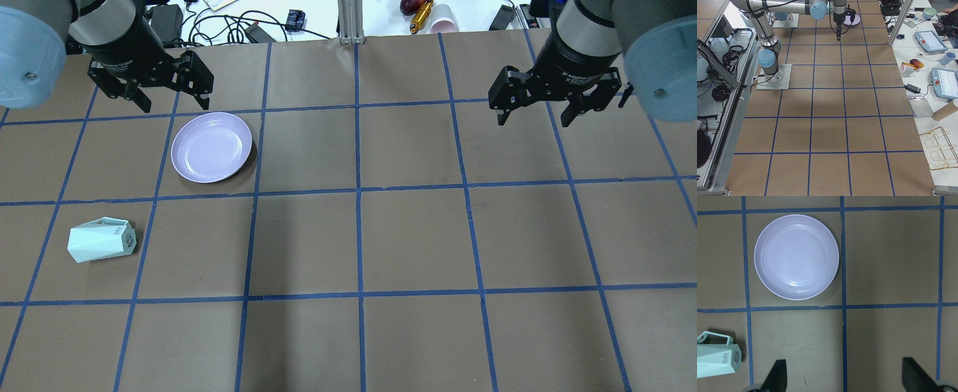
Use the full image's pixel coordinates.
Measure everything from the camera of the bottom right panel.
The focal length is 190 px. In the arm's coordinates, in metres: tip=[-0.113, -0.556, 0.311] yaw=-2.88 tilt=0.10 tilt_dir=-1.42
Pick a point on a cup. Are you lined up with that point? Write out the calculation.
Cup: at (715, 361)
Going straight down, the gripper lands at: (833, 315)
Gap right in the picture ~ -0.266 m
Gap up in the picture ~ -0.089 m
Picture right, in the arm's axes = (cos(yaw), sin(yaw)) = (cos(-2.88), sin(-2.88)) = (-0.966, -0.259)
Picture up, in the arm's axes = (-sin(yaw), cos(yaw)) = (0.259, -0.966)
Move = gap right * picture right + gap up * picture up = -0.266 * (-0.966, -0.259) + (-0.089) * (0.259, -0.966) = (0.234, 0.155) m
Goal = tip + move = (-0.113, -0.556) + (0.234, 0.155) = (0.121, -0.401) m
Distance to move = sqrt(0.234**2 + 0.155**2) = 0.281 m
Lined up (within 0.02 m)? 0.281 >= 0.02, so no
